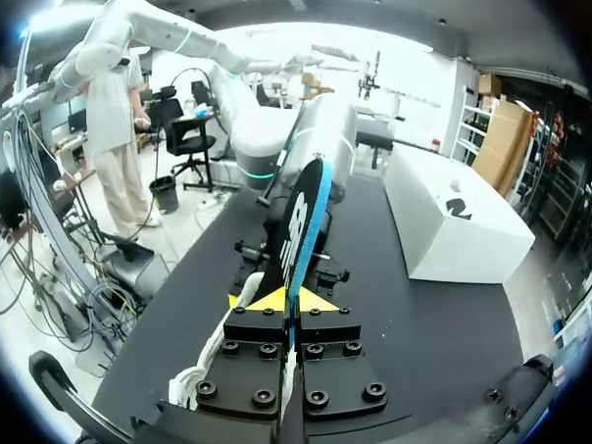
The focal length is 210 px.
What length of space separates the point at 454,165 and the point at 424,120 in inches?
170.93

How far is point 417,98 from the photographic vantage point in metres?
3.061

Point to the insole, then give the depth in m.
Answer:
(301,219), 0.111 m

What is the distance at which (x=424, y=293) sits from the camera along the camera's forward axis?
30.0 centimetres

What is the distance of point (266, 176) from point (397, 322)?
33.8 centimetres

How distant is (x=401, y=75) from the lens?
10.261 ft

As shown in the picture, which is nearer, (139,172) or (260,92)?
(139,172)

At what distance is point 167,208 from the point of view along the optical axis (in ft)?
5.230

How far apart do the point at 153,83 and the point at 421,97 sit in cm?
694.0

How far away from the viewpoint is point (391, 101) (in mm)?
3155

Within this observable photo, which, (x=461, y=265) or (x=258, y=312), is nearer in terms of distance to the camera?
(x=258, y=312)

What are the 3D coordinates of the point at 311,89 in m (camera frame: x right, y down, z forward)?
(0.301, -2.554, 3.428)

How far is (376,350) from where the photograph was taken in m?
0.228

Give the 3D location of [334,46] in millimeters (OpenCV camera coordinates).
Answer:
(268, -1184, 1015)

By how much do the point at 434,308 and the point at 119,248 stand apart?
1194mm

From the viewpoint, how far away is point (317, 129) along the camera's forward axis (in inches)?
11.07

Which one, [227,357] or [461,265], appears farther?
[461,265]

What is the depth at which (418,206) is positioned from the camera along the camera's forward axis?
34.0 cm
